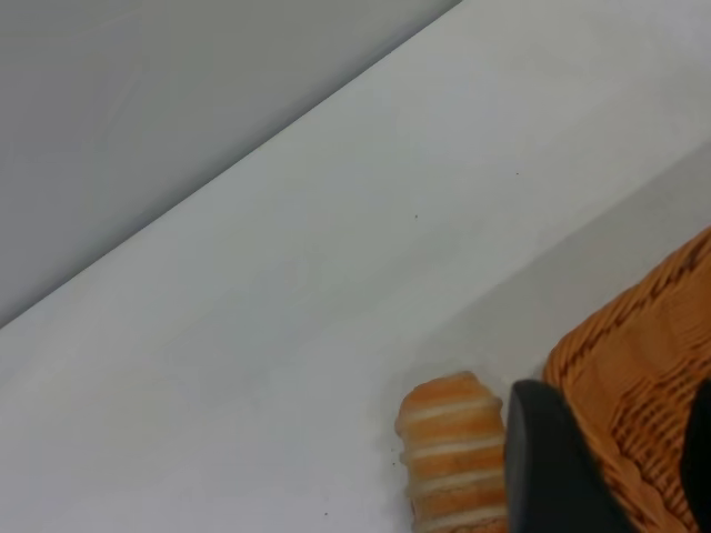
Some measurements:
[request] Quick one: depth of the bread at column 451, row 449?
[reply] about 37.0 centimetres
[request] How far off is the surface at column 79, row 49 from whoever took this picture?
[reply] about 39.9 centimetres
[request] How far do you reckon the surface at column 153, row 238 is from the bread at column 451, row 449?
[reply] about 28.6 centimetres
[request] How far is the surface at column 453, row 142 away from the surface at column 89, row 505?
[reply] about 35.1 centimetres
[request] Depth reading at the surface at column 51, row 81?
[reply] about 40.4 centimetres
[request] How far is the surface at column 453, row 142 from where the picture was taken?
[reply] about 49.2 centimetres
[request] From where this photo was taken, how far away is the surface at column 301, row 356?
[reply] about 45.8 centimetres
[request] Which is nearest the camera out of the surface at column 593, row 244 and the surface at column 153, row 238?
[reply] the surface at column 593, row 244
